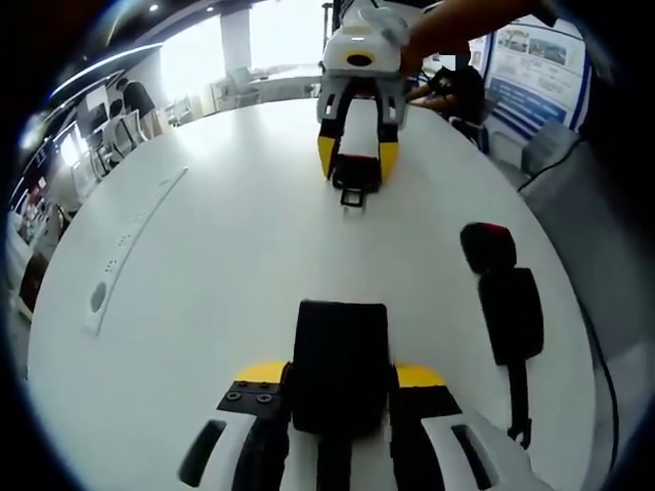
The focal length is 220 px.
Please compute the straight-line distance between point <211, 291> and point <425, 242>. Give it in centimeters. No need to be exact. Spell it out.

Nineteen centimetres.

How far does point <293, 313> lie from the point of view of this shot in centimeters? No need to be exact. Spell it out.

Fifteen centimetres.

Looking at this photo, what's the depth of point <267, 247> in centimeters? No need to be exact. Spell it out.

Nineteen centimetres.

Estimate, in the real 3D scene, the distance from point <492, 376> to point <393, 329>. Give it in centimeters. No need to be exact. Spell it out.

Nine centimetres.

Tell me which of point <492, 376> and point <211, 291> sits nearer to the lens.

Point <492, 376>.

What is the distance between point <287, 102> and point <267, 247>, measured point to point in centimeters? No need to be exact. Spell it out.

Fifty-eight centimetres.

